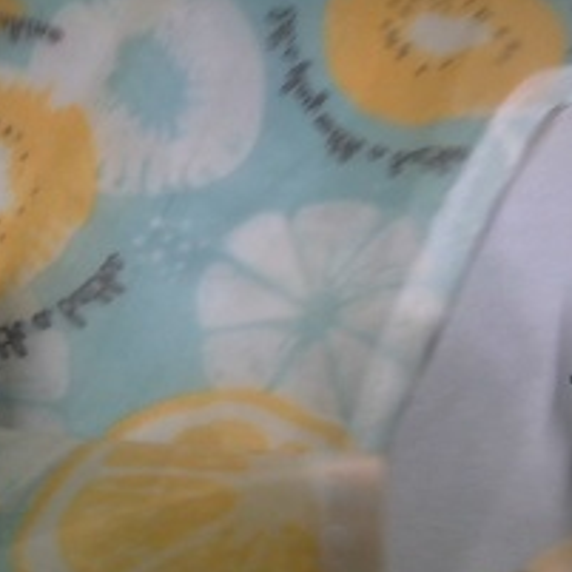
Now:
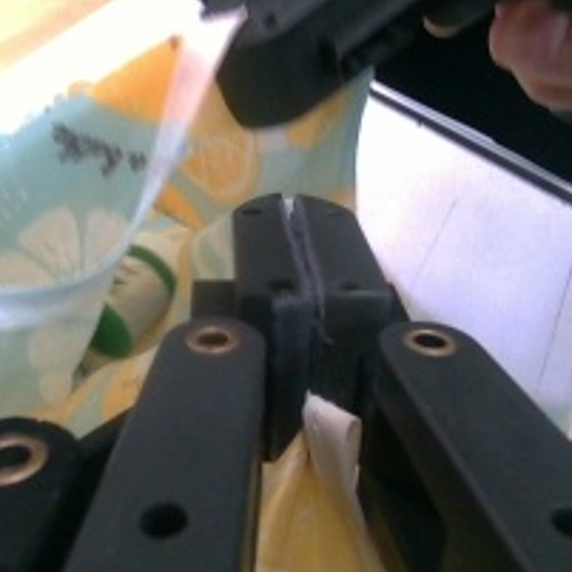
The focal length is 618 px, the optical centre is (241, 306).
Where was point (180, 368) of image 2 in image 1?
on the gripper
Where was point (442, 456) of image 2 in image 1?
on the gripper
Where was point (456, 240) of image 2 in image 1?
out of view
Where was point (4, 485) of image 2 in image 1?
on the gripper
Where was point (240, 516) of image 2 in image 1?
on the gripper
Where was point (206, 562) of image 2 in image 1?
on the gripper
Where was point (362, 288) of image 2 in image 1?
on the gripper
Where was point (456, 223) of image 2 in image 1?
out of view
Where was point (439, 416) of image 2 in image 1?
on the gripper
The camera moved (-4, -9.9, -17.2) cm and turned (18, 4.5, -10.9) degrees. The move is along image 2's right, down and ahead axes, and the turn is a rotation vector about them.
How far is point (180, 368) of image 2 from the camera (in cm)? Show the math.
Match in image 1: it moves with the camera, so can't triangulate
Depth by eye ~ 7.8 cm
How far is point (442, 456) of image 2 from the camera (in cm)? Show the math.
Match in image 1: it moves with the camera, so can't triangulate
Depth by eye ~ 6.4 cm
